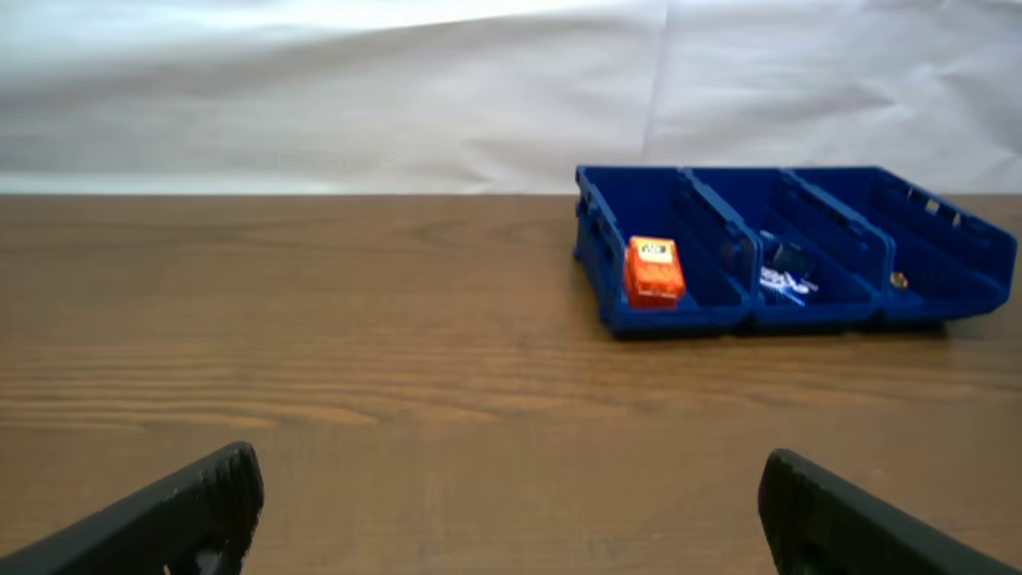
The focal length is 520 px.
How about the orange candy, does it exceed 7 centimetres across? Answer: no
Depth-wise, the orange candy or the blue three-compartment tray: which comes first? Answer: orange candy
